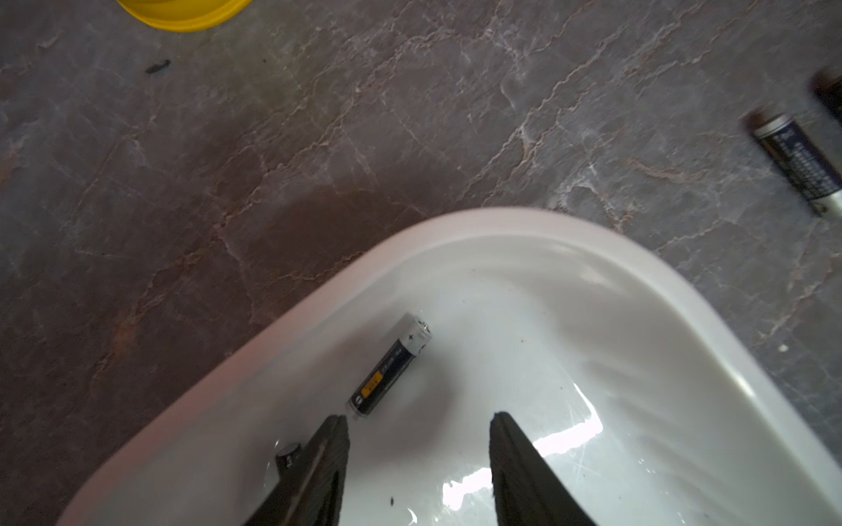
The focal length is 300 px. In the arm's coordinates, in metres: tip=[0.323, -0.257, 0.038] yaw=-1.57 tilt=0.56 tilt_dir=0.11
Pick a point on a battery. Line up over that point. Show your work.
Battery: at (408, 346)
Where the gripper would land: (422, 400)
Error right in the image ≈ -0.005 m
Error up in the image ≈ 0.022 m
Image right, in the arm's axes = (cos(yaw), sin(yaw)) = (cos(-1.57), sin(-1.57)) = (0.001, -1.000)
Image up, in the arm's axes = (-sin(yaw), cos(yaw)) = (1.000, 0.001)
Move = error right * image right + error up * image up = -0.005 * (0.001, -1.000) + 0.022 * (1.000, 0.001) = (0.022, 0.005) m
Target = tip + move = (0.323, -0.257) + (0.022, 0.005) = (0.345, -0.252) m
Length of the move = sqrt(0.022^2 + 0.005^2) = 0.023 m
Lined up to begin with (within 0.02 m)? 0.023 >= 0.02, so no
